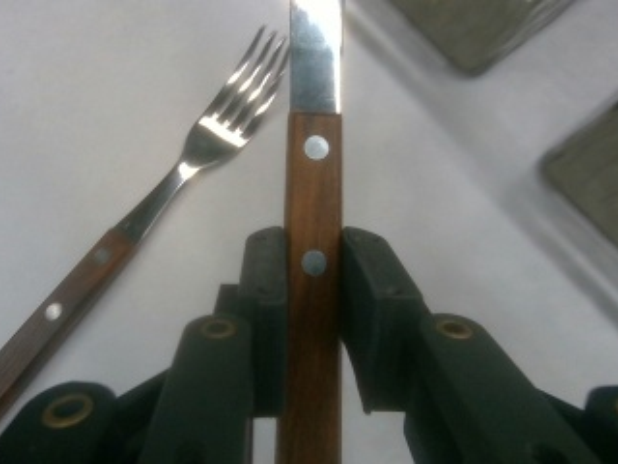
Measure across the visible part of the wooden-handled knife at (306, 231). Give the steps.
True span ~ 1.1 cm
Opposite edges: (286, 231), (340, 231)
Span in the image = 340 - 286 = 54 px
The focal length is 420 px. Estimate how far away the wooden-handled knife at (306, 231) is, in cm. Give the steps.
Depth = focal length * true span / span in the image = 420 * 1.1 / 54 = 8.6 cm
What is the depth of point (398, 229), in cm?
17.3
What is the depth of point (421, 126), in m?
0.183
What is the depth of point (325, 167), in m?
0.087
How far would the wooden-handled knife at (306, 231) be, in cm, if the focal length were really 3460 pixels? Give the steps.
Depth = focal length * true span / span in the image = 3460 * 1.1 / 54 = 70.5 cm
